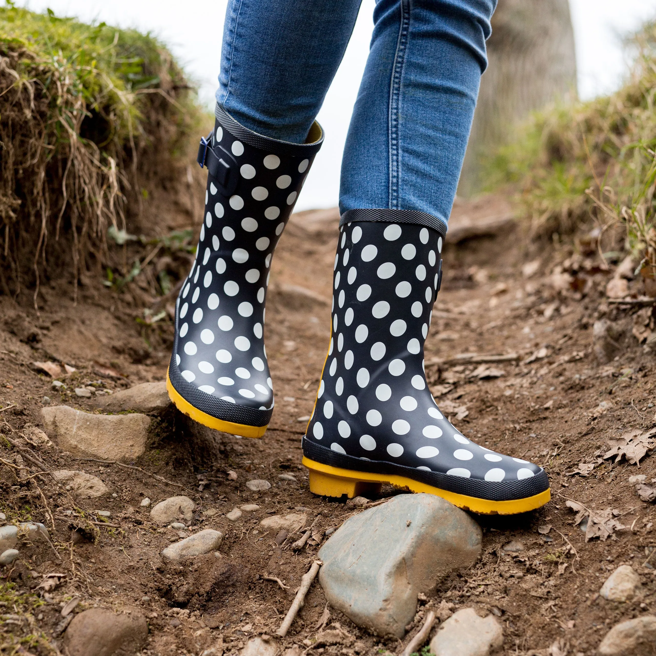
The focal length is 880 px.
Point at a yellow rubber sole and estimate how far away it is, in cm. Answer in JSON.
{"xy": [374, 483], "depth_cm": 98.5}
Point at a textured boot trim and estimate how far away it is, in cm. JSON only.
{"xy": [272, 142], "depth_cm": 97.7}
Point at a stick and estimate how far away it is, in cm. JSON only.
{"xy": [299, 598], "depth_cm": 82.8}
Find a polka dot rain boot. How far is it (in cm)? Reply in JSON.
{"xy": [235, 276], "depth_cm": 105.7}
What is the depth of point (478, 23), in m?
0.964
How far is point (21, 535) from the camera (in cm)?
82.6
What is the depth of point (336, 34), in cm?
92.8
